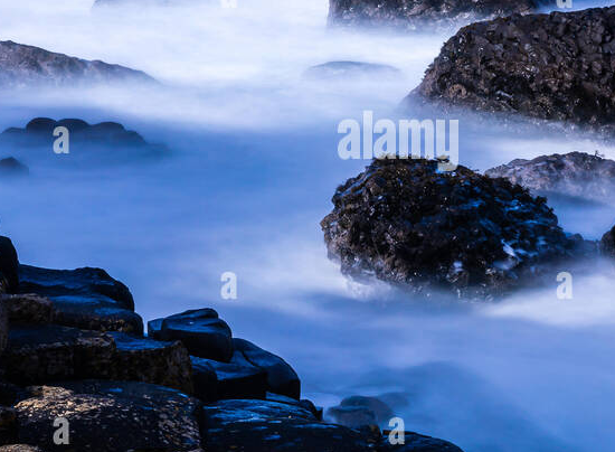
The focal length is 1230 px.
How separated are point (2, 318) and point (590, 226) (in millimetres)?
4818

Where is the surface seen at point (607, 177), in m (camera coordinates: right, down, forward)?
(2.04, -0.33, 8.22)

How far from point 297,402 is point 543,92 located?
4911 mm

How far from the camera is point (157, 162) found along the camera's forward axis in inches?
404

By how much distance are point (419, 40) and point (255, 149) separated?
2.68 meters

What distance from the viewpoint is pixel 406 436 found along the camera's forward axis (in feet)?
16.4

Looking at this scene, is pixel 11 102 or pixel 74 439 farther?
pixel 11 102

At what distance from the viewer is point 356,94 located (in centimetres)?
1159

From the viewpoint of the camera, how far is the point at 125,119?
11.6m

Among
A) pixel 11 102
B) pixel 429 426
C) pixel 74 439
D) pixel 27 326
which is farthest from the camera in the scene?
pixel 11 102

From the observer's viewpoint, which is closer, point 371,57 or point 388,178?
point 388,178

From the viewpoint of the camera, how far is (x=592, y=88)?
9.46 meters

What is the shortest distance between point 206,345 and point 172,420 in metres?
1.63

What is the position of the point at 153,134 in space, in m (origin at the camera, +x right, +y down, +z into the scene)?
(-1.37, -0.82, 11.14)

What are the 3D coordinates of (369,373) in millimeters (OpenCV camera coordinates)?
(344, 810, 6779)

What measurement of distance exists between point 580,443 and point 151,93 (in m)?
7.26

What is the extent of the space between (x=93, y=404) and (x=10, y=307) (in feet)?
2.92

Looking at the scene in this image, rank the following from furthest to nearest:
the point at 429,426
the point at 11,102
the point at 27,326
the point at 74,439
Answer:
the point at 11,102, the point at 429,426, the point at 27,326, the point at 74,439

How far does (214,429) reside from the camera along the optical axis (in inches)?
175

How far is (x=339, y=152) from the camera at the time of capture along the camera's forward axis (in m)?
10.5

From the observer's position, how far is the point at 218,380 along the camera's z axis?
5.37m

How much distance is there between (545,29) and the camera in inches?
382

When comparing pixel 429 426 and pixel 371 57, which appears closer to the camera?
pixel 429 426
